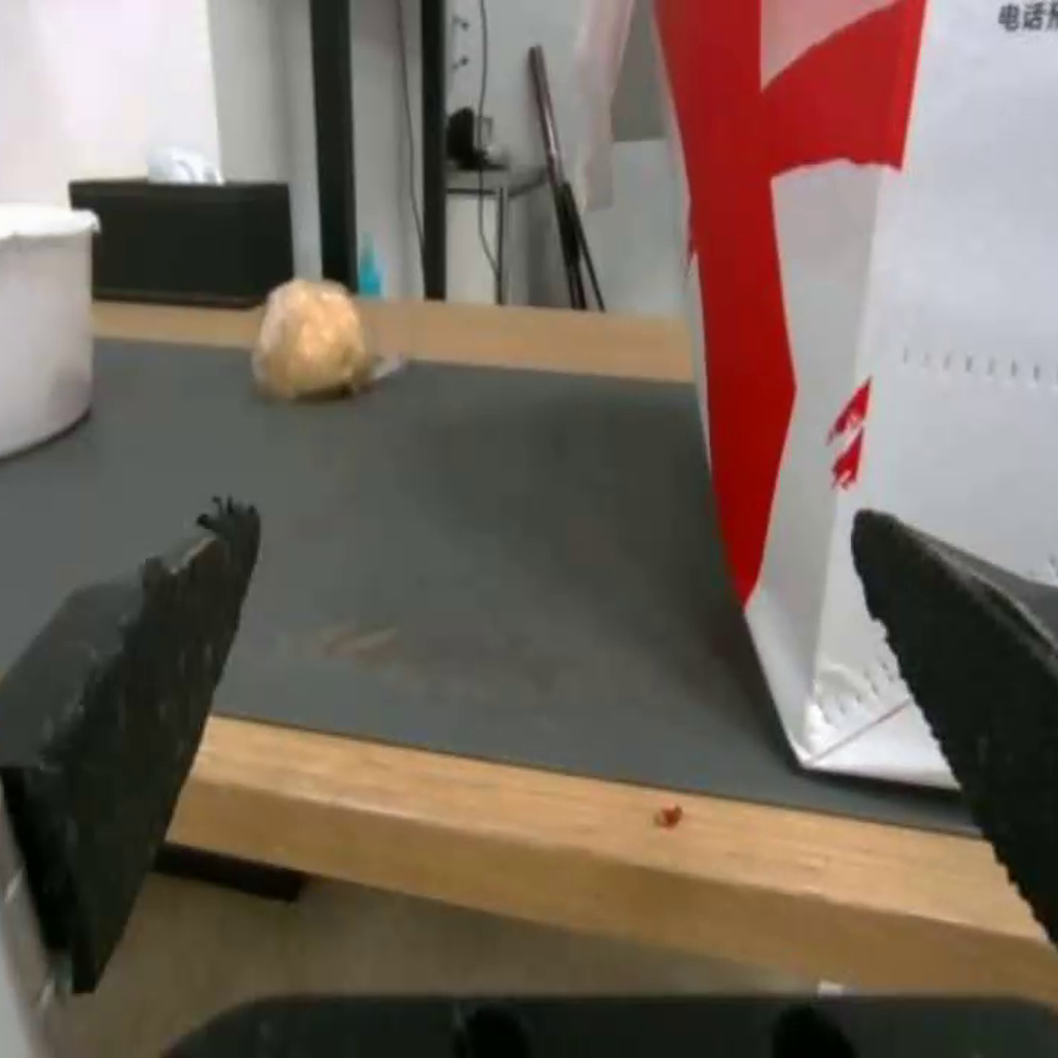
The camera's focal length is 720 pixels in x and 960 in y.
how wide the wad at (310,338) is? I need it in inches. 3.2 in
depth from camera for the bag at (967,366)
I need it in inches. 7.6 in
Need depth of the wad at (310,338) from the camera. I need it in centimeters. 49.3 cm
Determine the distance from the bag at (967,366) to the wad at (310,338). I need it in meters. 0.400 m
